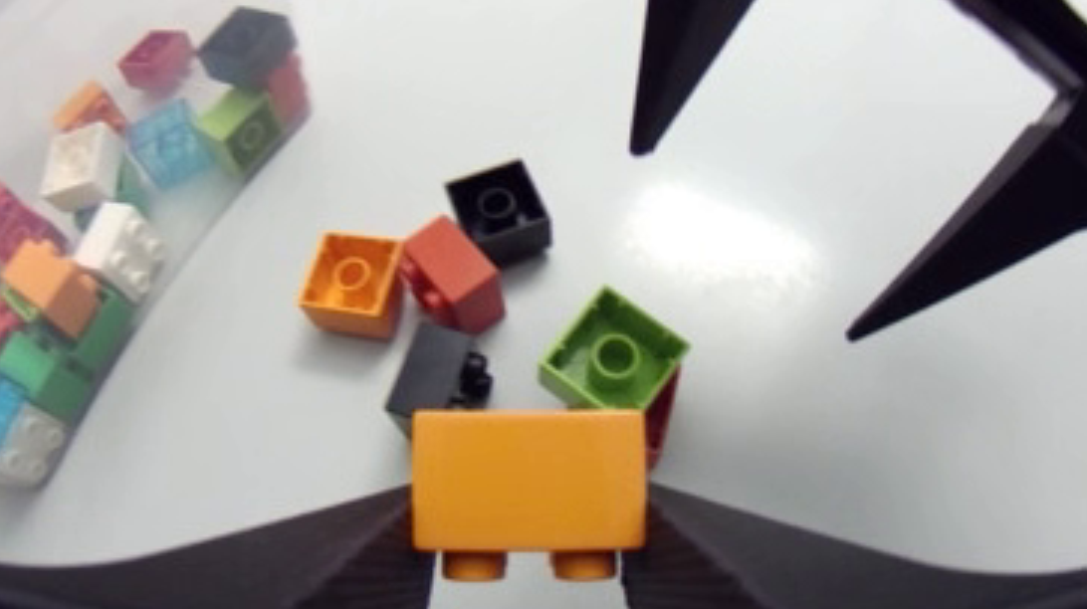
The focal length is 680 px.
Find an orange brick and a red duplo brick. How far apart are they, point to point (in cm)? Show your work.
Orange brick: pixel (527, 476), depth ≈ 8.8 cm
Red duplo brick: pixel (452, 279), depth ≈ 22.1 cm
Gap across the image ≈ 4.2 cm
Depth gap = 22.1 - 8.8 = 13.3 cm
Distance = √(gap across the image² + depth gap²) = √(4.2² + 13.3²) = 13.9 cm
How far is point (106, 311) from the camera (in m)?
0.232
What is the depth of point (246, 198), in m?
0.284
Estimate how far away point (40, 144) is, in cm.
16.9
